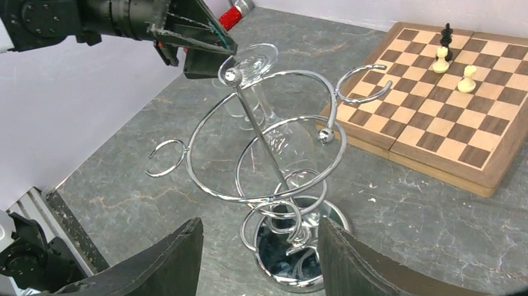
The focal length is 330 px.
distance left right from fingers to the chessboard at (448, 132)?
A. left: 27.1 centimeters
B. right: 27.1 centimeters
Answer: B. right: 27.1 centimeters
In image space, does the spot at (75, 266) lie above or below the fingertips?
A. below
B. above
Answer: A. below
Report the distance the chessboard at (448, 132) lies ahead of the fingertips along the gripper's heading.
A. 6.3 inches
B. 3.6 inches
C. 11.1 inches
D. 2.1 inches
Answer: C. 11.1 inches
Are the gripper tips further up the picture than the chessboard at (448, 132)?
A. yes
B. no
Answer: B. no
